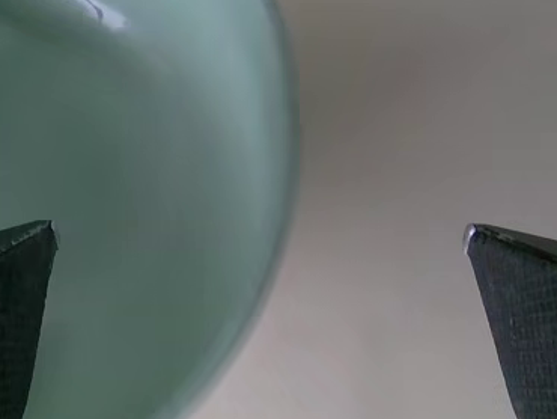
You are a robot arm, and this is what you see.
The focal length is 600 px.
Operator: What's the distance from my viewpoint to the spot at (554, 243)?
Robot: 9.2cm
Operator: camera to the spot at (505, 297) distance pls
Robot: 9.6cm
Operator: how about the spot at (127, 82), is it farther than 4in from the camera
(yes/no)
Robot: yes
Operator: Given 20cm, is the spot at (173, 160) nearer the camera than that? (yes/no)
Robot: yes
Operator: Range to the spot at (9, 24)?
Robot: 13.6cm
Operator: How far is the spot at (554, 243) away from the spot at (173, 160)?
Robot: 8.0cm
